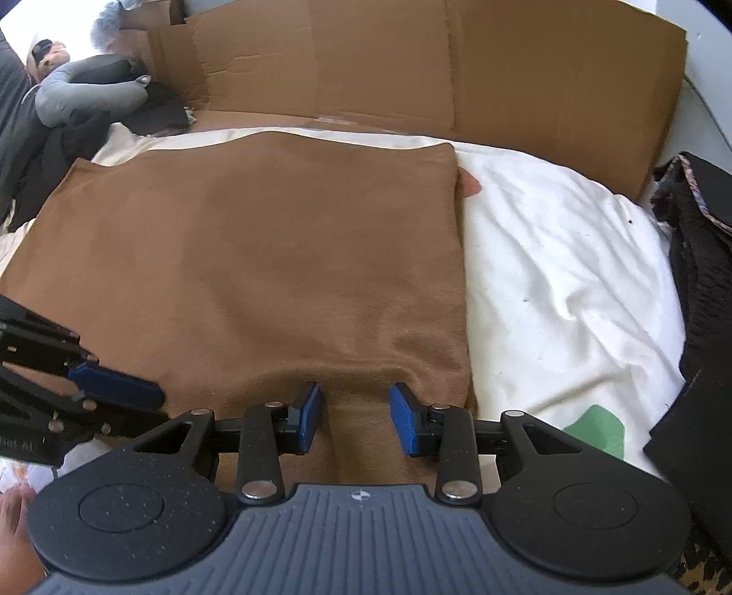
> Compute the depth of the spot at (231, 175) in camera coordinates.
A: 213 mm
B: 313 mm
B
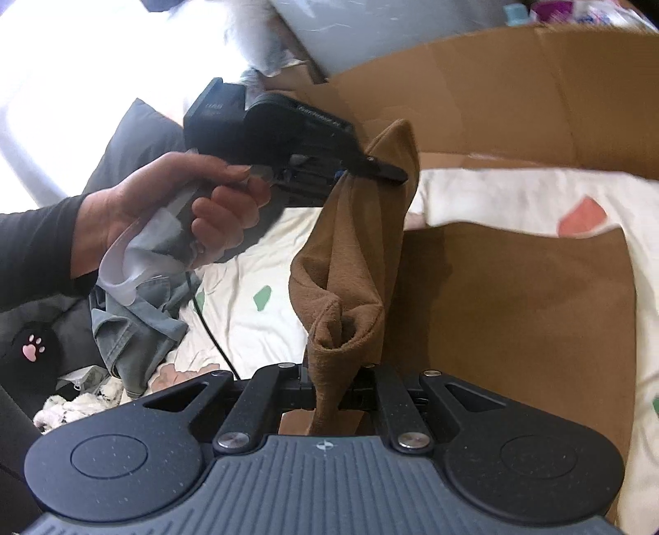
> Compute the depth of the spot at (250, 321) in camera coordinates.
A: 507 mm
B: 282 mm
A
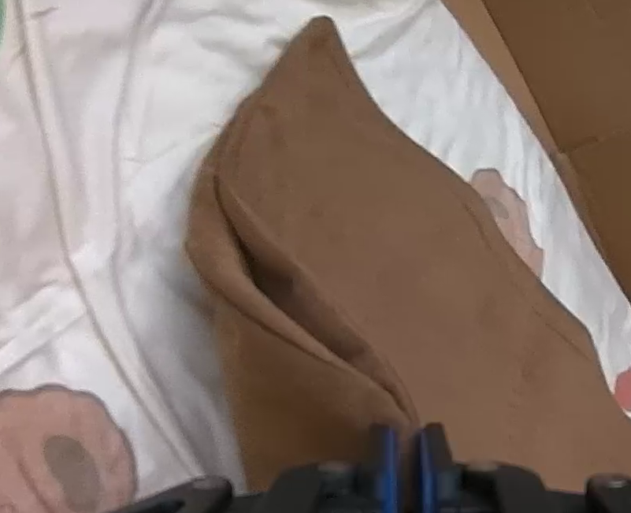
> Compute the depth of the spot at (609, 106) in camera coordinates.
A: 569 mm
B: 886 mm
A
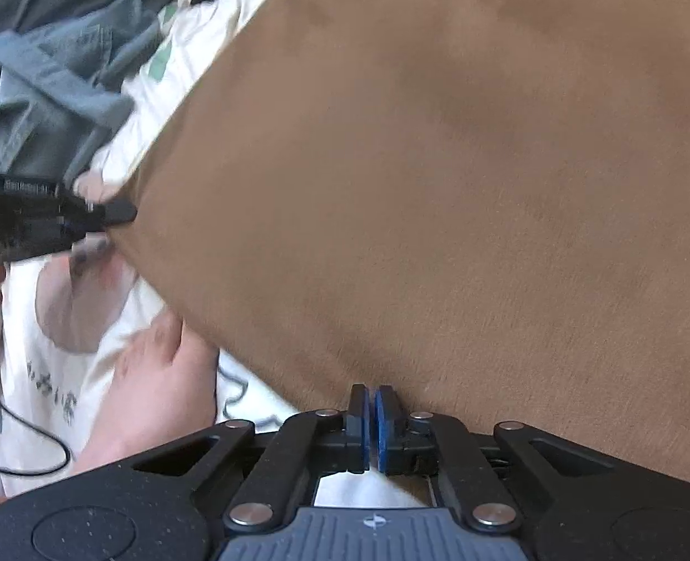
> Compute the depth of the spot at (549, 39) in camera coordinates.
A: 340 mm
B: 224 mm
B
